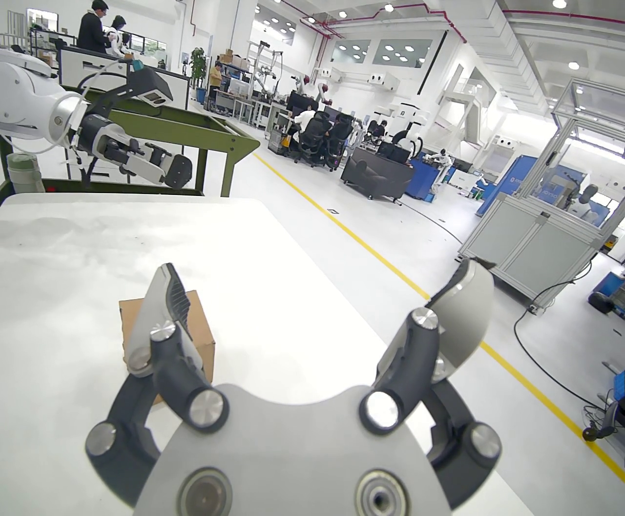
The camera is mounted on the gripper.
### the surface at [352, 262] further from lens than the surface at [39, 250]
yes

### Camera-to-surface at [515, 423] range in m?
Its depth is about 1.02 m.

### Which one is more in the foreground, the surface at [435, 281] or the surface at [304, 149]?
The surface at [435, 281] is closer to the camera.

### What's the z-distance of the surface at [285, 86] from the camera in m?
About 6.43 m.

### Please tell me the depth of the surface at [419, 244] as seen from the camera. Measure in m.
Roughly 2.77 m.

